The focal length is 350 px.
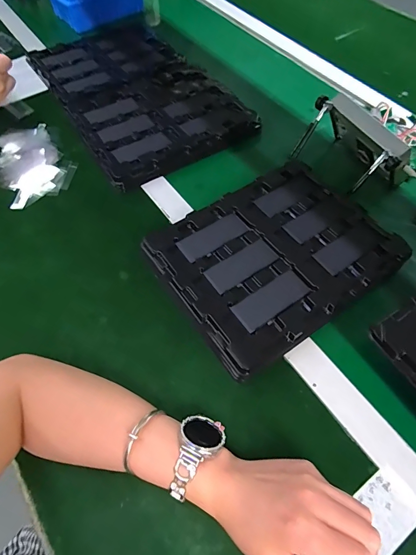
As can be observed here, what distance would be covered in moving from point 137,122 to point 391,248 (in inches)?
17.63

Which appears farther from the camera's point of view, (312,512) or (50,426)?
(50,426)

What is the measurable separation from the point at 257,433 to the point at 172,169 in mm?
405

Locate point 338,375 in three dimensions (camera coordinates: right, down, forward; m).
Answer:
(0.149, 0.112, 0.397)

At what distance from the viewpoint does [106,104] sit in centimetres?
61.8

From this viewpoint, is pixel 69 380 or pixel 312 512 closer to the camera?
pixel 312 512

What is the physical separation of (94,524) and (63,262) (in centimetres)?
30.6

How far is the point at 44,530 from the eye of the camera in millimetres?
323

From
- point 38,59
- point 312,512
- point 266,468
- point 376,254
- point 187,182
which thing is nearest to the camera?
point 312,512

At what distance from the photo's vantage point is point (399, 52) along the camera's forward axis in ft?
2.352

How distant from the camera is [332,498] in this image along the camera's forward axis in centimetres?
27.0

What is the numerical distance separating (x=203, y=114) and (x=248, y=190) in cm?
20.2

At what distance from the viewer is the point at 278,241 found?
451 millimetres

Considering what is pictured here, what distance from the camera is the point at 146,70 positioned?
2.298 feet

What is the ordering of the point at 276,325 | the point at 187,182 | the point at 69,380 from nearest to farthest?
the point at 69,380 → the point at 276,325 → the point at 187,182

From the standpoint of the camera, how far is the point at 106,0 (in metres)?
0.788

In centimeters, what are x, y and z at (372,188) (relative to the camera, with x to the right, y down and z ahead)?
(26.5, -14.3, 55.7)

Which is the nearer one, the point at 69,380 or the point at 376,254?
the point at 69,380

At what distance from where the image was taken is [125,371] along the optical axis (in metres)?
0.398

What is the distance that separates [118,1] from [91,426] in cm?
91.7

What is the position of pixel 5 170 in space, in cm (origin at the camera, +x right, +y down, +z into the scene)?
(-33.3, -17.6, 57.1)

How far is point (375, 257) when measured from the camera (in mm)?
430

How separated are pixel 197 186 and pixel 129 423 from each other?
378 millimetres
